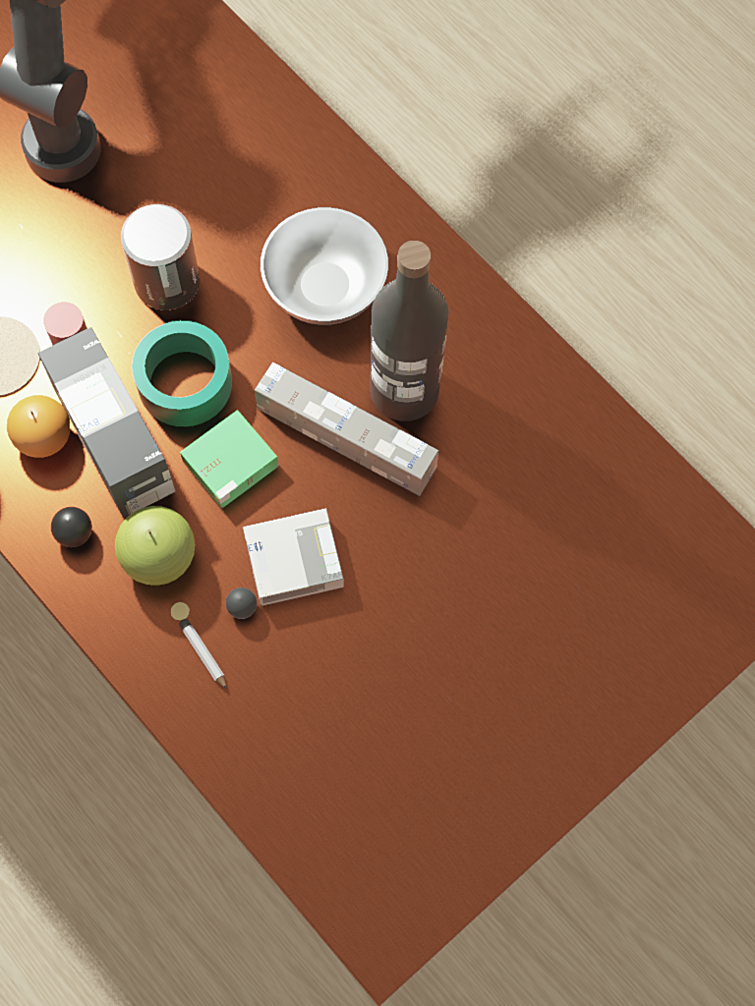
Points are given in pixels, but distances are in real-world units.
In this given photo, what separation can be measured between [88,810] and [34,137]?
1.035 meters

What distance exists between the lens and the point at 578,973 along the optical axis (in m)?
2.257

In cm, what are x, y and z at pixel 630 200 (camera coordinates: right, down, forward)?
(43.7, -52.2, 269.3)

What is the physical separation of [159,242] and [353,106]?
3.933ft

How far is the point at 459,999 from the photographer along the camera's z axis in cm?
224.2

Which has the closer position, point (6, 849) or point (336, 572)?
point (336, 572)

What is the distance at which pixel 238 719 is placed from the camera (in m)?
1.585

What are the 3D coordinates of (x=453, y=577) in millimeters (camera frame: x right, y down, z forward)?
(80, 78, 1639)

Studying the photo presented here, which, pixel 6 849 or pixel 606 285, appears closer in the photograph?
pixel 6 849

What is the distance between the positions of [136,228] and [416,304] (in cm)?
35.1

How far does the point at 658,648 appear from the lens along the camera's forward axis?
5.299 feet

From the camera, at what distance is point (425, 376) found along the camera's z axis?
160.0 cm

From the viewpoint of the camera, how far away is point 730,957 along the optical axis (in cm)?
226.7

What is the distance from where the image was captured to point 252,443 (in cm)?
165.7

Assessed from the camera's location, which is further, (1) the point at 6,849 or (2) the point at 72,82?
(1) the point at 6,849

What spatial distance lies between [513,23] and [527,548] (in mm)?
1483

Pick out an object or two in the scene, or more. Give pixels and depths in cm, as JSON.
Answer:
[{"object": "pencil", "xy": [203, 651], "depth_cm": 159.8}, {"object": "can", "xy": [160, 256], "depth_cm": 163.9}]

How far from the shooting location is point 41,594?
5.337 ft
